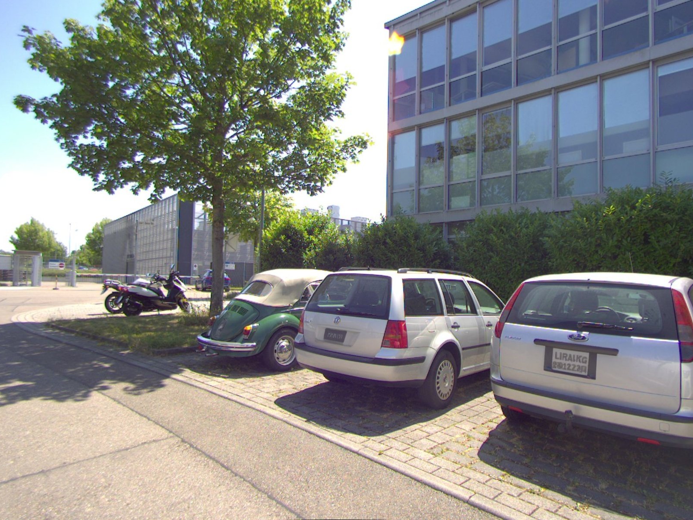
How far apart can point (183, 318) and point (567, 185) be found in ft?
36.9

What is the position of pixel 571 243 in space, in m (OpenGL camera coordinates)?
(4.53, 0.31, -8.65)

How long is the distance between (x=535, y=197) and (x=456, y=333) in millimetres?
9633

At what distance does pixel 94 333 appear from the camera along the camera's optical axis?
8063mm

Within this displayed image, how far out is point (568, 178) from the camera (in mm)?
12724

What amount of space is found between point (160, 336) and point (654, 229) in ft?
29.8

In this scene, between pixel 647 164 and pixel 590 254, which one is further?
pixel 647 164

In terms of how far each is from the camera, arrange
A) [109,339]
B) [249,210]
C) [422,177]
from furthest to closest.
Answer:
[249,210] > [422,177] > [109,339]

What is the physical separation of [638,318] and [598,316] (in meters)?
0.54

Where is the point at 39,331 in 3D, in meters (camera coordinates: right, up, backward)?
(-6.29, -1.41, -8.66)

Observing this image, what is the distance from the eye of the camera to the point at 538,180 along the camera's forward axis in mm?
13253

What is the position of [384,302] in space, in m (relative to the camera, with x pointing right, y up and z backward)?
(0.39, -0.41, -4.33)

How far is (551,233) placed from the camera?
9254 mm

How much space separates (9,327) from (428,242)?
10.3 metres

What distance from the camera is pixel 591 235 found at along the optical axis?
27.5 feet

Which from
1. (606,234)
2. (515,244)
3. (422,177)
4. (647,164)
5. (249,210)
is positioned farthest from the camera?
(249,210)

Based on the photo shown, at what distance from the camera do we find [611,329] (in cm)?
323

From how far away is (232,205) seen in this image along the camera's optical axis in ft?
68.1

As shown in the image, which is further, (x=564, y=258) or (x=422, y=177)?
(x=422, y=177)

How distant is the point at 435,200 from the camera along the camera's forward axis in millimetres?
15603

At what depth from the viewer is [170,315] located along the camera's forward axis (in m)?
10.9

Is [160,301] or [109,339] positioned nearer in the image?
[109,339]

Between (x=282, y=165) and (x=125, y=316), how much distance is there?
5.27 metres
